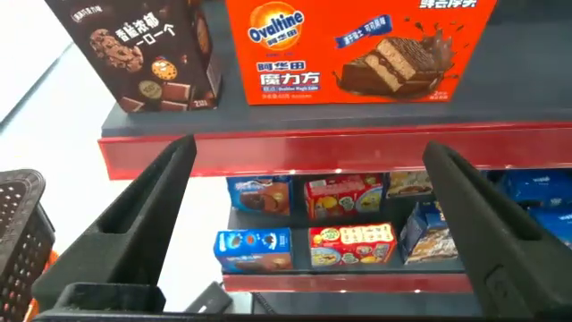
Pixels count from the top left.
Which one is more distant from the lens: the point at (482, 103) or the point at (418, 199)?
point at (418, 199)

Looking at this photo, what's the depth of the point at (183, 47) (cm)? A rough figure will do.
18

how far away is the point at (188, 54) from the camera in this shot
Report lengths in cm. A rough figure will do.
18

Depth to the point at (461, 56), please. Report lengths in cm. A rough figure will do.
18

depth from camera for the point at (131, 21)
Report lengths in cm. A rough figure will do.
16

